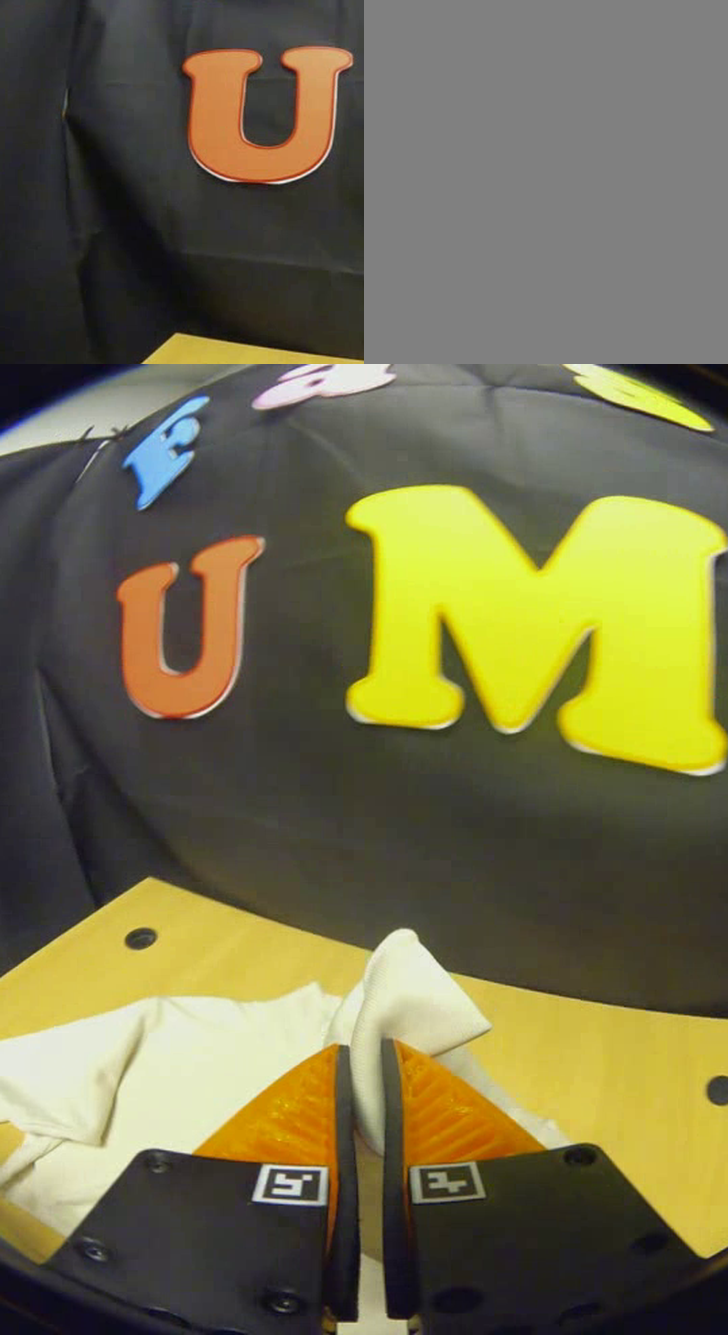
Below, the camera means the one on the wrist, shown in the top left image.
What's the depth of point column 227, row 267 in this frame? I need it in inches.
Somewhere near 28.6 in.
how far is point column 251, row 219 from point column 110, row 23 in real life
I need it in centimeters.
57.1 cm or so.
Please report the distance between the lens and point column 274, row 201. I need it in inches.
It's roughly 27.3 in from the lens.
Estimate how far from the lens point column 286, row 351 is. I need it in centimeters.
I'd say 64.8 cm.
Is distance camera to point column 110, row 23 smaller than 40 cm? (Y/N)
N
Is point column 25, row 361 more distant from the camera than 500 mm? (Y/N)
Y
